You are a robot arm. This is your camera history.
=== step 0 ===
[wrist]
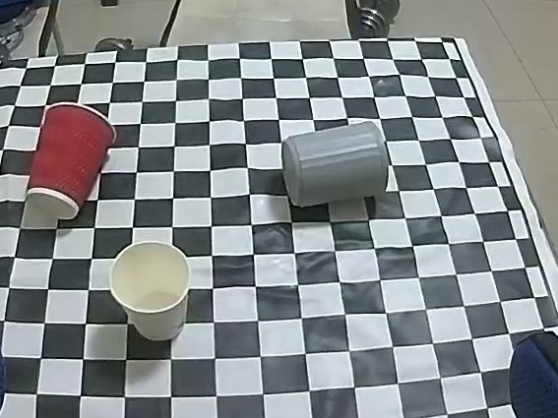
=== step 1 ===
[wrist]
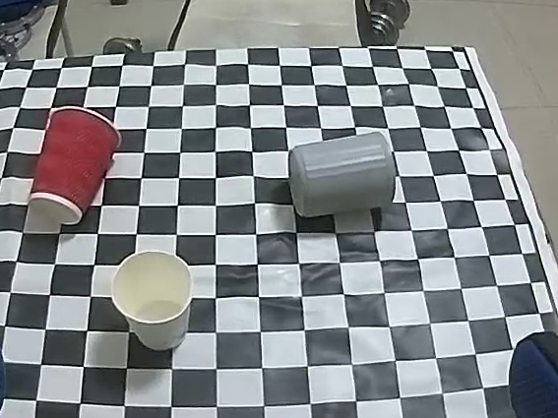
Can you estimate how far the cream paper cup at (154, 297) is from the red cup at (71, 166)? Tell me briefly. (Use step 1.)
~0.197 meters

